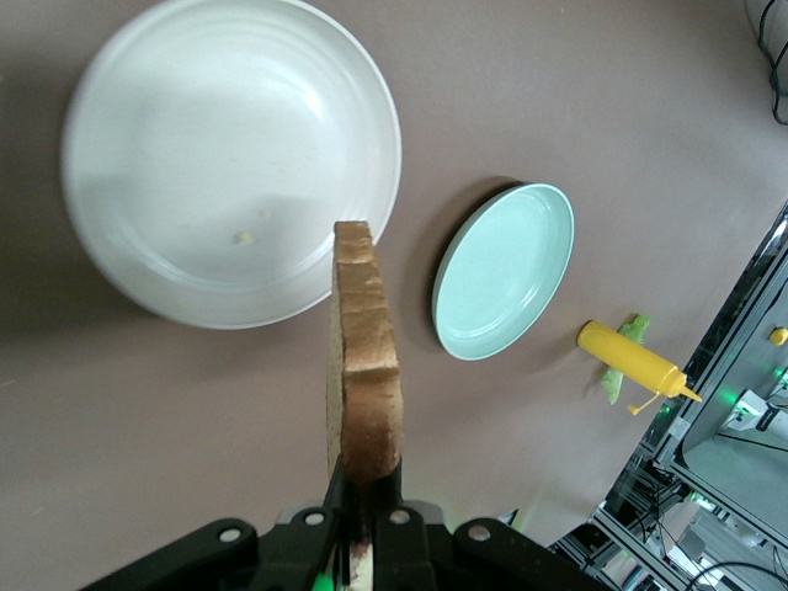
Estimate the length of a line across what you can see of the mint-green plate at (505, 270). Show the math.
Actual size ≈ 19.6 cm
Opposite edges: (451, 353), (551, 186)
Size in pixels = sqrt((551 - 451)^2 + (353 - 186)^2) = 195 px
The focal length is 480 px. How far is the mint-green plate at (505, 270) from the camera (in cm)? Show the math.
Distance from the camera = focal length * actual size / size in pixels = 480 * 19.6 / 195 = 48.2 cm
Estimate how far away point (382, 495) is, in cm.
13.4
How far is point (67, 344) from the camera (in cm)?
28.3
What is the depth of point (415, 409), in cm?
55.1
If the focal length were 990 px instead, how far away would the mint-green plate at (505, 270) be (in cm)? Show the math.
Distance from the camera = focal length * actual size / size in pixels = 990 * 19.6 / 195 = 99.5 cm
